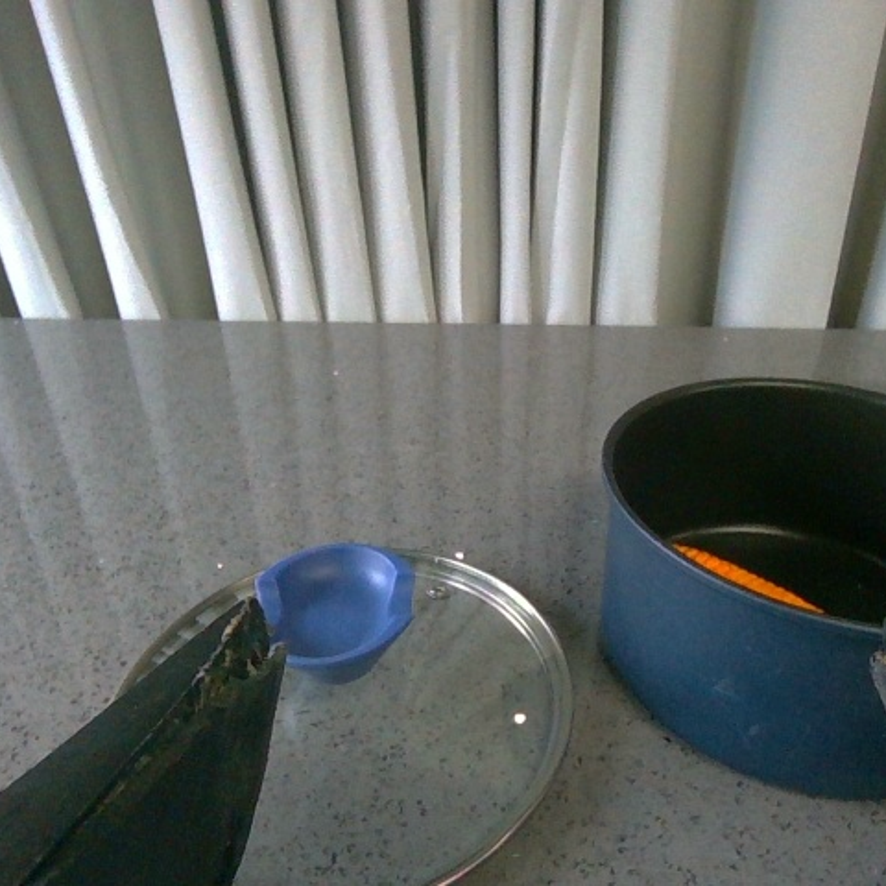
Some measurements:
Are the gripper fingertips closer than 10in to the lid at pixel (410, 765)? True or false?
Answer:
True
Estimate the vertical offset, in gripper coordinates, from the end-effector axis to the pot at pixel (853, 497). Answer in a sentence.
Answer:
The up/down offset of the pot at pixel (853, 497) from the tool axis, in the gripper frame, is 4.9in down.
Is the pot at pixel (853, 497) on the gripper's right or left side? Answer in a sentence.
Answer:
To grasp the pot at pixel (853, 497), the jaws have to slide right.
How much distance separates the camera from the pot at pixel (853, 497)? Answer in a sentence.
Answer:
The pot at pixel (853, 497) has a depth from the camera of 13.8in.
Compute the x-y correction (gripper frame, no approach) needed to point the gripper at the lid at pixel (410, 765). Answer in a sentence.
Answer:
The alignment correction needed for the lid at pixel (410, 765) in the gripper frame is 1.6in to the left and 6.1in down.
